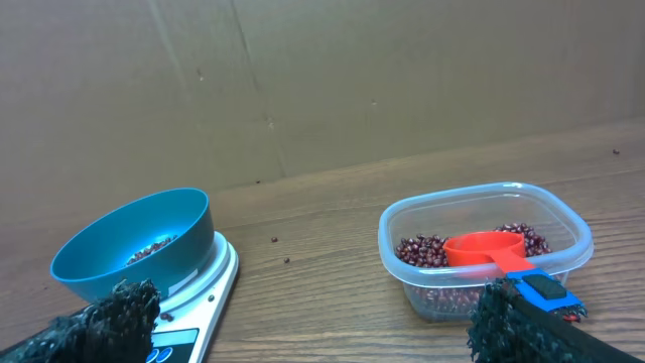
Operator: Sideways adjustment for the blue bowl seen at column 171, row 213, in millimeters?
Robot: Left by 203 millimetres.
Operator: Side of the red scoop with respect to the end effector: left or right?
Robot: Right.
Operator: How far does the white scale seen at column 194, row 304 sit from the gripper fingertips, in millimeters?
Robot: Around 303 millimetres.
Operator: Report the distance the blue bowl lies ahead of the fingertips along the gripper's heading. In millimeters, please.
Robot: Around 311 millimetres.
Operator: Would the gripper still be short of the red scoop after advancing 100 millimetres in the direction it points?
Robot: Yep.
